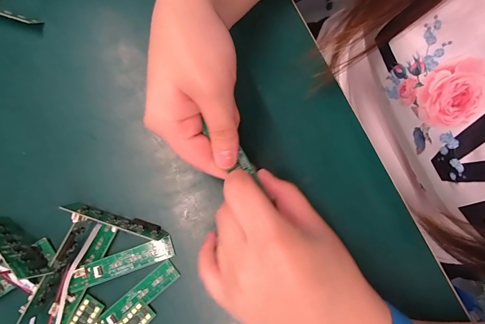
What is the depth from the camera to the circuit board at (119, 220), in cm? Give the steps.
Edges: (69, 204), (165, 236)
Real size across the view ≈ 8.3 cm
Size in pixels = √((165 − 69)² + (236 − 204)²) = 101 px
Focal length ≈ 280 px
Distance from the camera = focal length × real size / size in pixels = 280 × 8.3 / 101 = 23.0 cm
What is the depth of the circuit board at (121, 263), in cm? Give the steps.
Edges: (70, 281), (172, 245)
Real size across the view ≈ 8.6 cm
Size in pixels = √((172 − 70)² + (281 − 245)²) = 108 px
Distance from the camera = focal length × real size / size in pixels = 280 × 8.6 / 108 = 22.3 cm
